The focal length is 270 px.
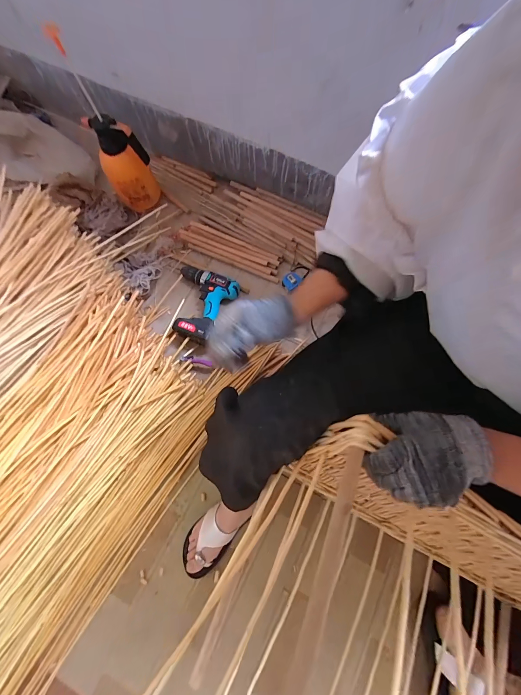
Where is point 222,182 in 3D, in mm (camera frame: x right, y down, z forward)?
(-125, -545, 903)

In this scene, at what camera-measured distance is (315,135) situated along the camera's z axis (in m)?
0.60

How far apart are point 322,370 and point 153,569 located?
2.092 ft

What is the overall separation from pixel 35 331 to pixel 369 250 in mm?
758

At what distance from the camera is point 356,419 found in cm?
30.2

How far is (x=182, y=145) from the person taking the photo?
847 millimetres

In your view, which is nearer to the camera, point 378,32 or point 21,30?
point 378,32

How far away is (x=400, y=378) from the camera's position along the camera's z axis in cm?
38.7

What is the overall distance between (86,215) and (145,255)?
0.621 ft

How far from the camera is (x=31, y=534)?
0.59m

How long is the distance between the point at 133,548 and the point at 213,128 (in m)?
1.09

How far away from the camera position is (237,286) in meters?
0.78

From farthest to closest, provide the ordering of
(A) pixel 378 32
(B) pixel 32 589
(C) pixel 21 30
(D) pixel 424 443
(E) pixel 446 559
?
1. (C) pixel 21 30
2. (B) pixel 32 589
3. (E) pixel 446 559
4. (A) pixel 378 32
5. (D) pixel 424 443

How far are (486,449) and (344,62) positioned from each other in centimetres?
60.9

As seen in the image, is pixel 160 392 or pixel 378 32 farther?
pixel 160 392

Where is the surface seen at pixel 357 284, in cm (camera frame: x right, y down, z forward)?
(13.3, -8.6, 37.2)

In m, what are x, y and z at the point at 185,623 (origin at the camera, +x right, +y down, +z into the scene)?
(-0.166, 0.614, 0.607)

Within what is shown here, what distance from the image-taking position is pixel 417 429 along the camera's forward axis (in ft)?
0.92

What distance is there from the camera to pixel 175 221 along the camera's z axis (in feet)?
2.88

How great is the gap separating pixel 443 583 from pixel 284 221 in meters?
1.00

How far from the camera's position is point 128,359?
65.2cm

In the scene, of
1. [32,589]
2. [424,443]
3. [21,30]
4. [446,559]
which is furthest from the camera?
[21,30]

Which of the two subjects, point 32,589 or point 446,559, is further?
point 32,589
